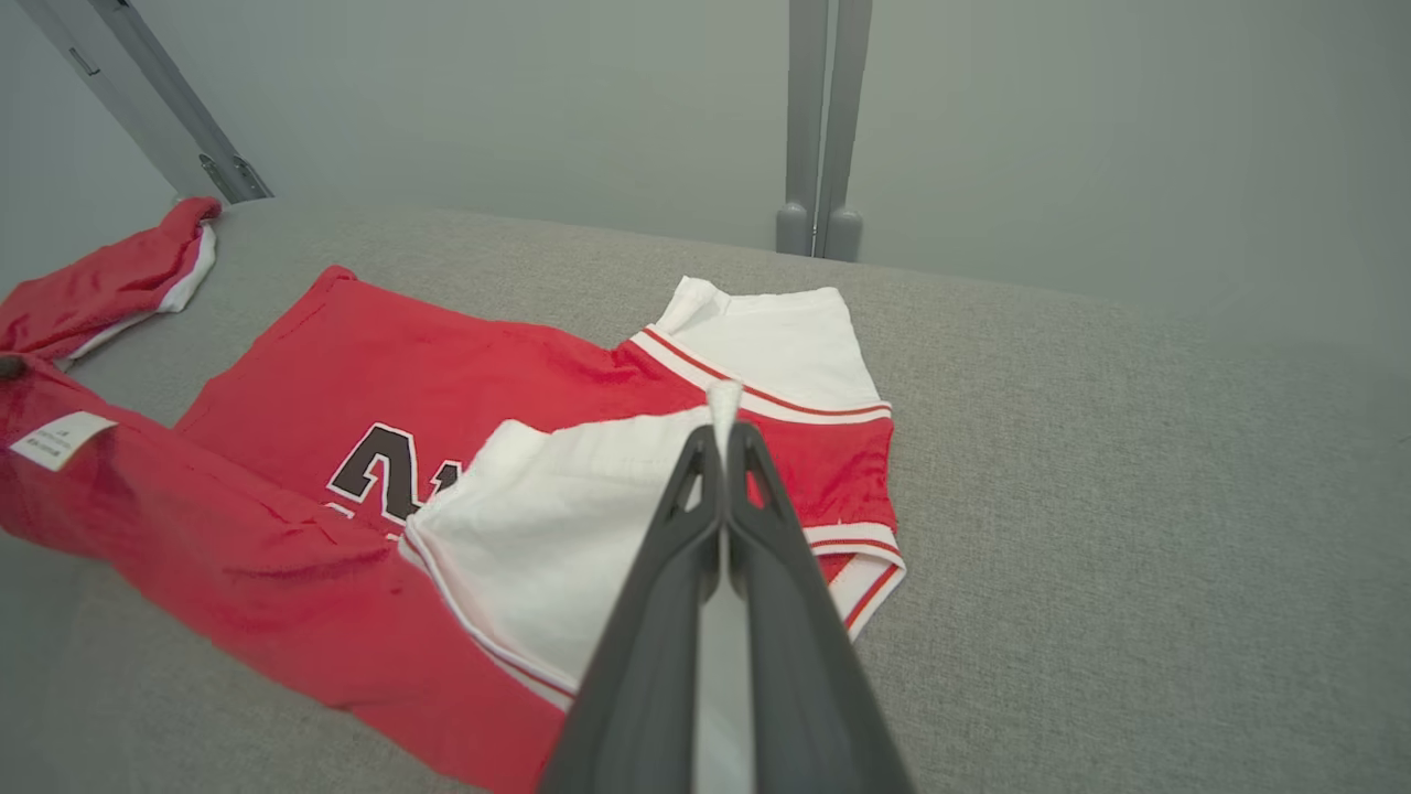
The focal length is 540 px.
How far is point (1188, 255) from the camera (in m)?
0.571
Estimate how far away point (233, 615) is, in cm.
24.3
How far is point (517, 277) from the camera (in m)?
0.415
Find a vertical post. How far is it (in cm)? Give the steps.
Pixel: (817, 120)
Edges: (788, 127), (857, 130)
Apparent size = √((857 - 788)² + (130 - 127)²) = 69 px
Physical size ≈ 7.7 cm
Depth = focal length · physical size / apparent size = 540 · 7.7 / 69 = 60.3 cm
